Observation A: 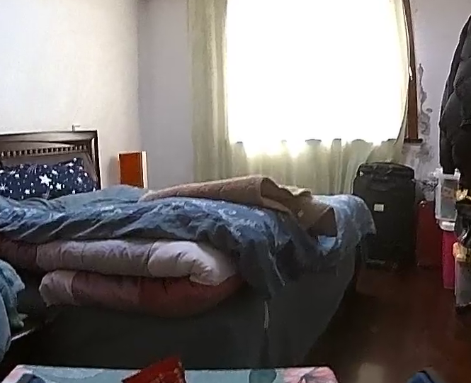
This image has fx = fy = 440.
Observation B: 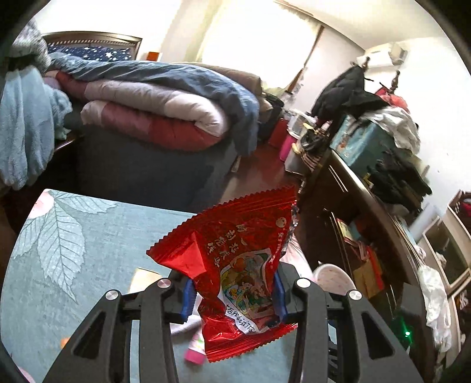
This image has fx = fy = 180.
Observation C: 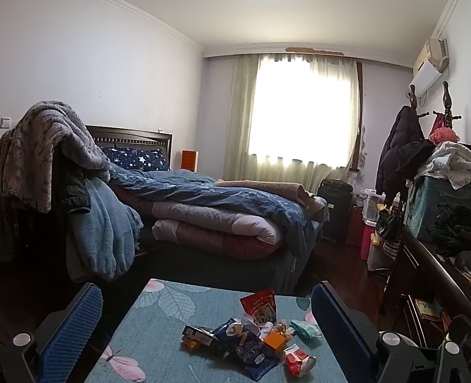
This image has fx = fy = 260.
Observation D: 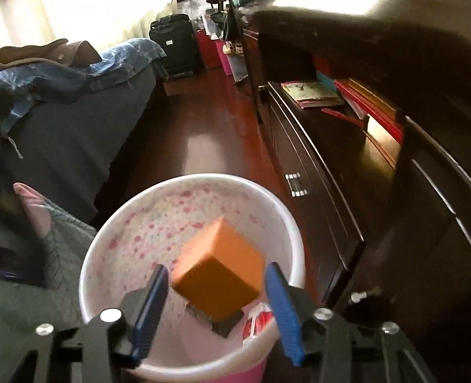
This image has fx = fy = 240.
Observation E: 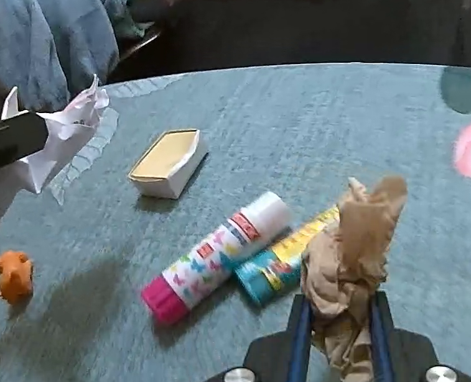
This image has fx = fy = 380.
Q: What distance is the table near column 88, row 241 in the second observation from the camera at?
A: ~0.21 m
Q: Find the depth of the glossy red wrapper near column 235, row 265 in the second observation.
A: ~0.09 m
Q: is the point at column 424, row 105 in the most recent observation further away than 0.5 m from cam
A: no
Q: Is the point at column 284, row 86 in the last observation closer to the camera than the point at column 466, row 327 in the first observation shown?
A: yes
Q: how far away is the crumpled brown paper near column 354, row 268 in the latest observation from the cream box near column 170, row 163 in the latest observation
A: ~0.17 m
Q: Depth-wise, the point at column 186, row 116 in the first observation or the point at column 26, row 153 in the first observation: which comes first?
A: the point at column 26, row 153 in the first observation
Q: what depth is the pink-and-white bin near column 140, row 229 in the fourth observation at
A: ~0.28 m
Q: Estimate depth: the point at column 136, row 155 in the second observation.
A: ~0.49 m
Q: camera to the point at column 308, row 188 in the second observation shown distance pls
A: ~1.44 m
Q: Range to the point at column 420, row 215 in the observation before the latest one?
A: ~0.13 m
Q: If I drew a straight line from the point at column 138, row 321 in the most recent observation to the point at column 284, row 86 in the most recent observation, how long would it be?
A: ~0.22 m
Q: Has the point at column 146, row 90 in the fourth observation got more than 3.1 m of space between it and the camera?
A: no
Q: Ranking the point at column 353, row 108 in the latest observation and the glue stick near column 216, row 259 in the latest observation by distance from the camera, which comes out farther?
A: the point at column 353, row 108 in the latest observation
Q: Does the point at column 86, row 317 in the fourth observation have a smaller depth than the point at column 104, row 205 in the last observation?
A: yes
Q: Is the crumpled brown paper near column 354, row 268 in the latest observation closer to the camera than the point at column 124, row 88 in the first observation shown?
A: yes
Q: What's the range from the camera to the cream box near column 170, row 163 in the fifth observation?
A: ~0.25 m
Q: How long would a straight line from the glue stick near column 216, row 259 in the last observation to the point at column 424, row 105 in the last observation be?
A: ~0.18 m
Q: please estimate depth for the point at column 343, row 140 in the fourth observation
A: ~0.40 m
